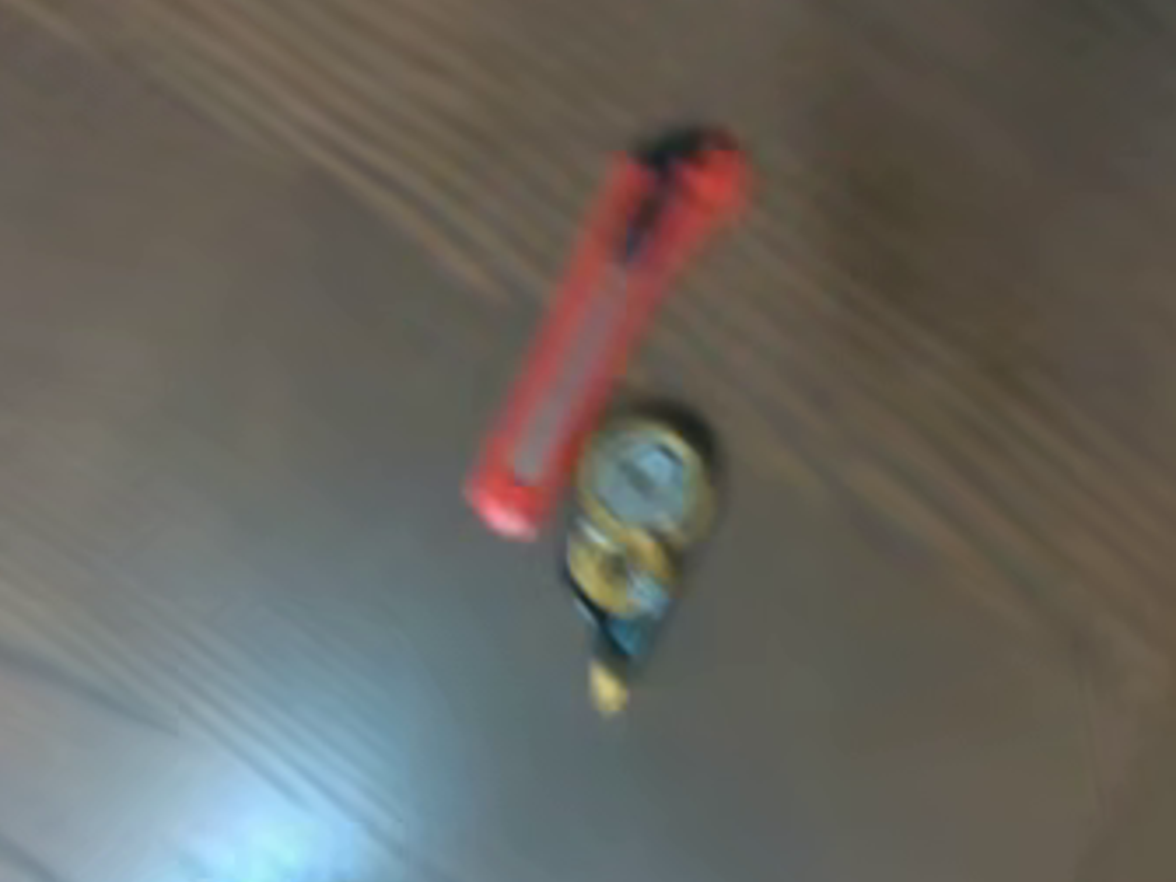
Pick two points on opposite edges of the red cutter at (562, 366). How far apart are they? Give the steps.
Actual size ≈ 15.1 cm
Endpoints: (473, 508), (713, 130)
Size in pixels = √((713 - 473)² + (508 - 130)²) = 448 px
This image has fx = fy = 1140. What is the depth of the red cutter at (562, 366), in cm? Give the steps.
Distance from the camera = focal length · actual size / size in pixels = 1140 · 15.1 / 448 = 38.4 cm
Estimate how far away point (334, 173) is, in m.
0.384
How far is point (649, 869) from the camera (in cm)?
39.5
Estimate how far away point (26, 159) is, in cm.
38.3
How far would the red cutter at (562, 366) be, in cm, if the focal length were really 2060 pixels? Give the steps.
Distance from the camera = focal length · actual size / size in pixels = 2060 · 15.1 / 448 = 69.4 cm
